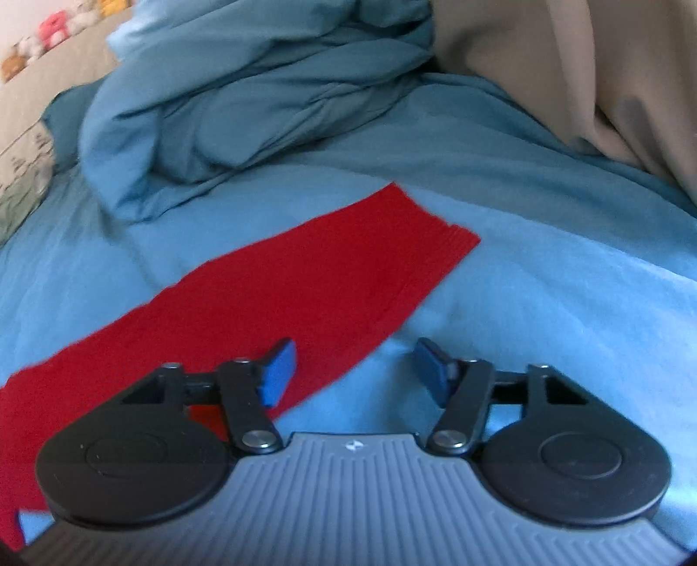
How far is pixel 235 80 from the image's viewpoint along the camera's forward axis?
0.247 metres

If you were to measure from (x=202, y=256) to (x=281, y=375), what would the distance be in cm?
11.7

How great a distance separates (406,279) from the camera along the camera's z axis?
15.1cm

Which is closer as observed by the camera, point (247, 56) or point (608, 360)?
point (608, 360)

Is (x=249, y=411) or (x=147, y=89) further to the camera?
(x=147, y=89)

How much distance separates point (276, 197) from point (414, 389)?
0.160 meters

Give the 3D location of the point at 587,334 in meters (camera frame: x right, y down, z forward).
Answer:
(0.100, 0.026, 0.109)

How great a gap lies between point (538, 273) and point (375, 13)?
356 millimetres

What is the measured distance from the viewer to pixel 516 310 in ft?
0.410

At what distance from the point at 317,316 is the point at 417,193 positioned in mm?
103

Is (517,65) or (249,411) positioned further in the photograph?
(517,65)

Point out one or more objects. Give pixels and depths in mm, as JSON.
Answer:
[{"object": "beige curtain", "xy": [587, 73], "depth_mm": 179}, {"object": "bunched teal duvet", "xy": [244, 100], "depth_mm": 243}]

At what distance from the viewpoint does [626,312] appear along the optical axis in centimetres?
10.9

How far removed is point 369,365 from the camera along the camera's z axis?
0.129 metres

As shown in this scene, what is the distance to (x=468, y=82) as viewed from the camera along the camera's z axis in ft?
1.019

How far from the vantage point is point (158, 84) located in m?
0.205

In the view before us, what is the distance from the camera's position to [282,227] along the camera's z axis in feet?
0.635

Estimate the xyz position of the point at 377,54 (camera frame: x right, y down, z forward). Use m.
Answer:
(0.026, -0.241, 0.293)
